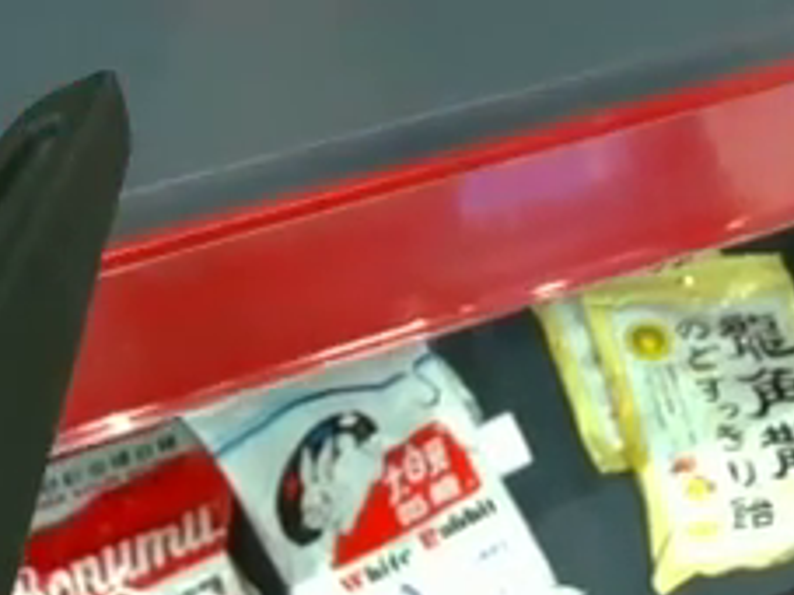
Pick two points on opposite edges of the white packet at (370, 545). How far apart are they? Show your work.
Actual size ≈ 11.8 cm
Edges: (287, 582), (505, 487)
Size in the image = √((505 - 287)² + (582 - 487)²) = 238 px
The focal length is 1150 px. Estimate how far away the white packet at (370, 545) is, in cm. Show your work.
Distance from the camera = focal length × actual size / size in the image = 1150 × 11.8 / 238 = 57.0 cm
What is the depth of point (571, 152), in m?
0.25
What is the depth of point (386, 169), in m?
0.24
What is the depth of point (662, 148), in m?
0.26
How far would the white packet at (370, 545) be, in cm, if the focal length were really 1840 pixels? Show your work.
Distance from the camera = focal length × actual size / size in the image = 1840 × 11.8 / 238 = 91.2 cm
